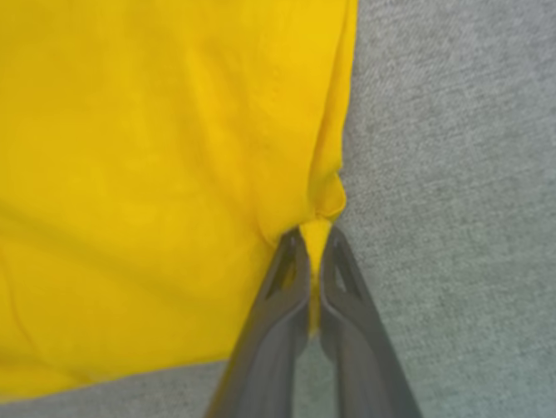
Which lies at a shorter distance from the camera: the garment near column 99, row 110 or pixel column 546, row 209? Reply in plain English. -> Measured from the camera, the closer of the garment near column 99, row 110 and pixel column 546, row 209 is pixel column 546, row 209.
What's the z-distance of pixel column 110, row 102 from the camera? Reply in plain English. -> From the lens, pixel column 110, row 102 is about 0.110 meters away.
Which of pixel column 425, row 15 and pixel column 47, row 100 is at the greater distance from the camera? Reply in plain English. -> Of pixel column 425, row 15 and pixel column 47, row 100, the one farther from the camera is pixel column 47, row 100.
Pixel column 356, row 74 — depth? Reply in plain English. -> Pixel column 356, row 74 sits 0.094 meters from the camera.
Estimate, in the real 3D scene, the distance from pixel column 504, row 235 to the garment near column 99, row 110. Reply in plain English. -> The distance from pixel column 504, row 235 to the garment near column 99, row 110 is 0.104 meters.
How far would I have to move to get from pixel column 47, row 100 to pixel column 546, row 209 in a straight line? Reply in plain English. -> The straight-line distance between pixel column 47, row 100 and pixel column 546, row 209 is 0.126 meters.
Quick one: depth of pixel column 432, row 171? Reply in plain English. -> The depth of pixel column 432, row 171 is 0.090 meters.
